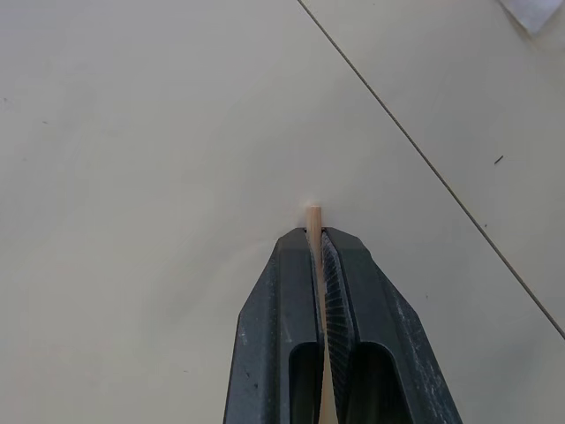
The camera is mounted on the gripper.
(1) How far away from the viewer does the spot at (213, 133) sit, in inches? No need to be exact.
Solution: about 4 in
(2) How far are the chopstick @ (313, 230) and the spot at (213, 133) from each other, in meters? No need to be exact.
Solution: about 0.04 m
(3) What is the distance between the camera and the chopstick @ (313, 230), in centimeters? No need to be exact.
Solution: about 11 cm
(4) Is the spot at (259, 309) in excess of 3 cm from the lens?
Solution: yes
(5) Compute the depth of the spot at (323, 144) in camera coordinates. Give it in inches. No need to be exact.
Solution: about 5 in
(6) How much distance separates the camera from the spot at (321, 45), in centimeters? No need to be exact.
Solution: about 12 cm
